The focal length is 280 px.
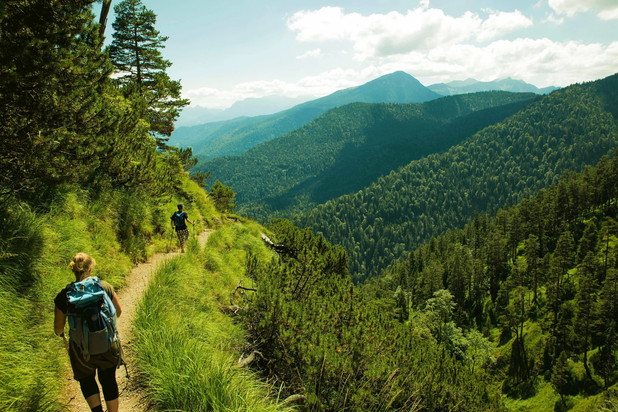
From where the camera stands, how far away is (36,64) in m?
4.11

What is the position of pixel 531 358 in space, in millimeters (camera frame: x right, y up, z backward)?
(41568, -28618, -53094)

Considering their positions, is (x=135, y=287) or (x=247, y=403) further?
(x=135, y=287)

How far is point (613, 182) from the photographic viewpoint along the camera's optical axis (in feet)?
252

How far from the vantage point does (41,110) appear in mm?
4562

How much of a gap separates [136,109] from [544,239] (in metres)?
98.5

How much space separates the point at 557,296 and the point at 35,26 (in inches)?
3027

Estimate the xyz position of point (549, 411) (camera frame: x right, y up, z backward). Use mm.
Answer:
(38894, -33174, -45812)

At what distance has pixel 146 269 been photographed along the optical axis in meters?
7.75

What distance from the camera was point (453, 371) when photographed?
1820cm

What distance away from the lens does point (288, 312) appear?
6.00m

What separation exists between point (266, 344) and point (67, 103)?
18.7 feet

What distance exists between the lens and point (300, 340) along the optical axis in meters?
5.60

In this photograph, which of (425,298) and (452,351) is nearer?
(452,351)

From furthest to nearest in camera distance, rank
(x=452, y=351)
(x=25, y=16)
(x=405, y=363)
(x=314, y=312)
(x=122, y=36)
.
(x=452, y=351), (x=122, y=36), (x=405, y=363), (x=314, y=312), (x=25, y=16)

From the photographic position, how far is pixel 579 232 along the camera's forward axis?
74.6 m

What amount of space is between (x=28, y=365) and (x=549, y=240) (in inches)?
4031

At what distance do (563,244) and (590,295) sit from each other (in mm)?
15724

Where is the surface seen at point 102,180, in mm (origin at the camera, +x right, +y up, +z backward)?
(-5779, 724, -7949)

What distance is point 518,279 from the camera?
215ft

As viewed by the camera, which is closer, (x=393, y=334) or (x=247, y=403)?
(x=247, y=403)

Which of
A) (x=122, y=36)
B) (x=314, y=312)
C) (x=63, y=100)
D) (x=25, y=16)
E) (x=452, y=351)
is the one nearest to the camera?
(x=25, y=16)

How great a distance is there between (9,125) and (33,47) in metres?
1.27
